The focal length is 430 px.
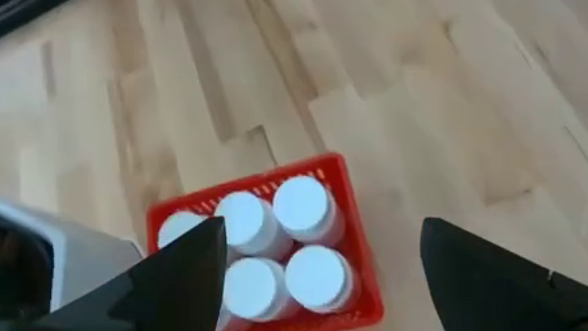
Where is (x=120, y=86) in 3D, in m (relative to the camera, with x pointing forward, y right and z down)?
(0.552, -0.228, -0.104)

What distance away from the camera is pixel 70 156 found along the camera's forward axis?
521 mm

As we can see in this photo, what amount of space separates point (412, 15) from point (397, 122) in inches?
5.38

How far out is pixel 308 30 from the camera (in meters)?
0.504

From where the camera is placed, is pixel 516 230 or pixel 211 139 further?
pixel 211 139

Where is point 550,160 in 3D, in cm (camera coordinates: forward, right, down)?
(37.1, 22.3, -0.4)

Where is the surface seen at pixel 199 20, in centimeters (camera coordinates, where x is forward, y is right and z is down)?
(56.1, -12.6, -19.3)

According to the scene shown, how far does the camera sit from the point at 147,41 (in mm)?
570

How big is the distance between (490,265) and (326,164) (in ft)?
0.926

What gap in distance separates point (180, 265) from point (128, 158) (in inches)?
18.01

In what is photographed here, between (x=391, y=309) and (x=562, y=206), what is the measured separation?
0.166 m

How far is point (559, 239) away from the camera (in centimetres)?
34.7

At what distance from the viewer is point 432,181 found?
0.391 metres

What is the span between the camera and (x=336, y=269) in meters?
0.307

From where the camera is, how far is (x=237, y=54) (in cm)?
52.0

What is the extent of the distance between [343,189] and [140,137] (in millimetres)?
279

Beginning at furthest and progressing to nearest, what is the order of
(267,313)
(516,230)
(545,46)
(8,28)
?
(8,28)
(545,46)
(516,230)
(267,313)

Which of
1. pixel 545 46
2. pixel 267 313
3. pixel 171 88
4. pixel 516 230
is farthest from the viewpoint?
pixel 171 88

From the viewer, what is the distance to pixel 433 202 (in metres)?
0.383

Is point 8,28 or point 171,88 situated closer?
point 171,88

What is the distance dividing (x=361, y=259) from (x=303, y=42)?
10.89 inches

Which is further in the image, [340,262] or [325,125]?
[325,125]

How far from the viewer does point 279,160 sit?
17.39 inches
